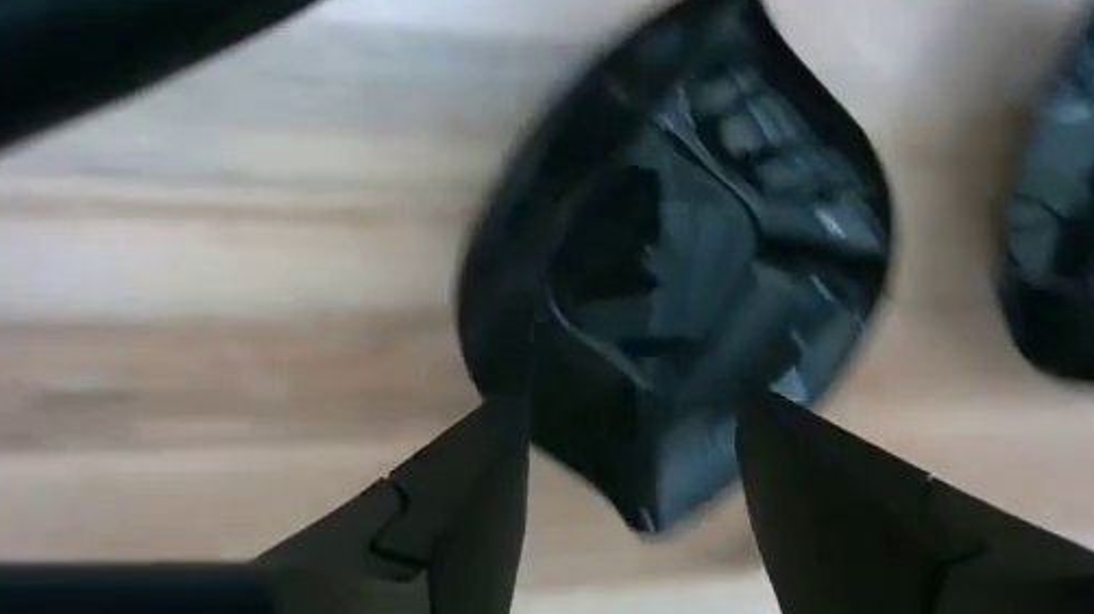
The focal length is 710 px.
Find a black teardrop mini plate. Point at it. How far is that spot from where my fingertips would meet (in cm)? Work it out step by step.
Where the fingertips would meet: at (639, 426), depth ~ 11.0 cm
Black teardrop mini plate: at (678, 262), depth ~ 13.7 cm
Ahead = object depth - fingertip depth = 13.7 - 11.0 = 2.7 cm
Right of the fingertips ~ 1.0 cm
Down from the fingertips ~ -2.7 cm
Distance = sqrt(ahead**2 + right**2 + down**2) = sqrt(2.7**2 + 1.0**2 + (-2.7)**2) = 3.9 cm
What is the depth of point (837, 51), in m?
0.156
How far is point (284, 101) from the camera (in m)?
0.136
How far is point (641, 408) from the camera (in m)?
0.140
